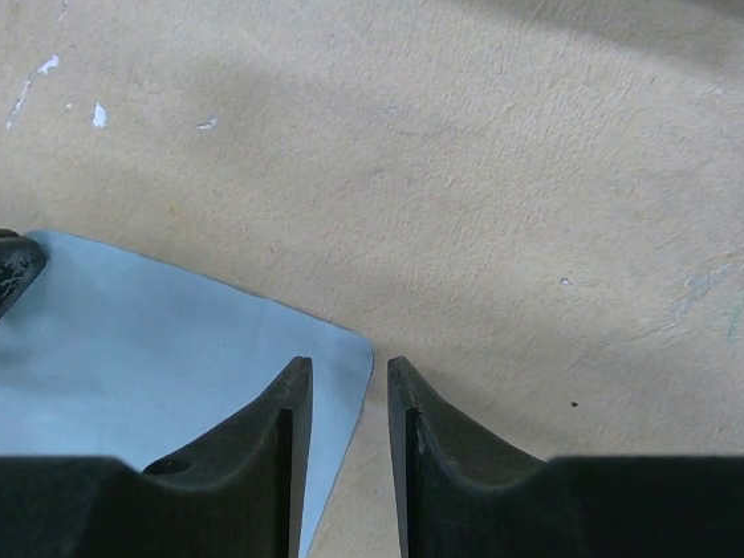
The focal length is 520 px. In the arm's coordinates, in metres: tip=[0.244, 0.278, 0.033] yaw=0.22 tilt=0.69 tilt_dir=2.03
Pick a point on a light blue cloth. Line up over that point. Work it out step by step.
Light blue cloth: pixel (125, 353)
Where the gripper would land: (362, 347)
Gap right in the image ≈ -0.086 m
Gap up in the image ≈ -0.006 m
Image right, in the arm's axes = (cos(yaw), sin(yaw)) = (cos(0.22), sin(0.22)) = (0.976, 0.218)
Image up, in the arm's axes = (-sin(yaw), cos(yaw)) = (-0.218, 0.976)
Move = gap right * image right + gap up * image up = -0.086 * (0.976, 0.218) + (-0.006) * (-0.218, 0.976) = (-0.083, -0.025) m
Goal = tip + move = (0.244, 0.278) + (-0.083, -0.025) = (0.161, 0.253) m
Distance to move = sqrt((-0.083)^2 + (-0.025)^2) = 0.087 m
Lined up before the move (within 0.02 m)? 0.087 >= 0.02, so no
